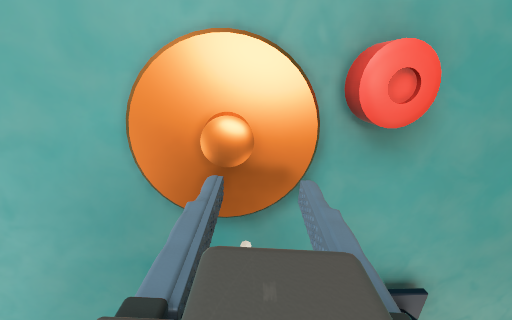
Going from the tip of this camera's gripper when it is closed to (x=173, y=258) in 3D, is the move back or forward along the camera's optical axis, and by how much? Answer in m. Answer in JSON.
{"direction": "back", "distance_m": 0.080}

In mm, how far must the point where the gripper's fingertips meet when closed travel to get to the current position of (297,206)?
64

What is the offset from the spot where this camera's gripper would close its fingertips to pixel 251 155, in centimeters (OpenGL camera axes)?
(-0.7, 2.3, -2.0)

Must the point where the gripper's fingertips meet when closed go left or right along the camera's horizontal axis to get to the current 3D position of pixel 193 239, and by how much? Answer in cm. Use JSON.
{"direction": "left", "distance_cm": 2.9}

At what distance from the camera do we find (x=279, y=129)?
184mm

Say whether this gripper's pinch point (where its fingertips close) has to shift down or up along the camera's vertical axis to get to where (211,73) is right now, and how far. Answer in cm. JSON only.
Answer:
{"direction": "up", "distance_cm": 7.8}

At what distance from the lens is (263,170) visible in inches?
7.61

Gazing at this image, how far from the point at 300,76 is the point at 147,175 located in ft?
0.440

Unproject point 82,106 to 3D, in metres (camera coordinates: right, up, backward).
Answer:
(-0.121, 0.037, -0.171)

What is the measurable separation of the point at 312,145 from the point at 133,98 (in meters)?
0.133

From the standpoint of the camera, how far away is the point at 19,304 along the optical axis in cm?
21.8

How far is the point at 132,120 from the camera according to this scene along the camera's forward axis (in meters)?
0.170

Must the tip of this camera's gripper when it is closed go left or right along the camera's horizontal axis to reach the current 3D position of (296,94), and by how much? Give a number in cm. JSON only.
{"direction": "right", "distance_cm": 2.6}

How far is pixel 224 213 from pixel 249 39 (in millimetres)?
132

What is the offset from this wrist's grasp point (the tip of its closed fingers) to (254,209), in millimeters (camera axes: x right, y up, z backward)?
(-5, -21, -37)

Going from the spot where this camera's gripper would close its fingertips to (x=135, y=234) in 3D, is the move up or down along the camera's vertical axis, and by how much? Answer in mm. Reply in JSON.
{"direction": "down", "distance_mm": 44}

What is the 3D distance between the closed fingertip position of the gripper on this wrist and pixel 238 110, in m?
0.058

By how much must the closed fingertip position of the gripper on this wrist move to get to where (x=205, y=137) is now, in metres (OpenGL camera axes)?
(-0.037, 0.035, 0.007)

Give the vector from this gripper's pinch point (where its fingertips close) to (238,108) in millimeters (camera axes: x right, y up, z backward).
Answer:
(-16, 57, -7)

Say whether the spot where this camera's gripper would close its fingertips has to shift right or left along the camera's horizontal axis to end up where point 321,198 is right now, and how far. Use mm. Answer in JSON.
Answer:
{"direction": "right", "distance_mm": 34}
